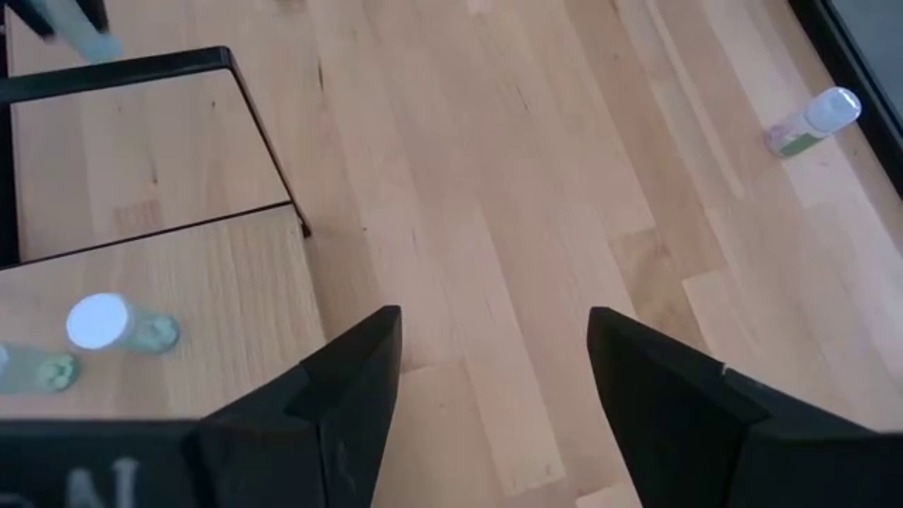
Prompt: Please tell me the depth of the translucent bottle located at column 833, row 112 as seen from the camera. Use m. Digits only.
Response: 0.364

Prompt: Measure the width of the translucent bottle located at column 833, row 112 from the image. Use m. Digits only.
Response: 0.029

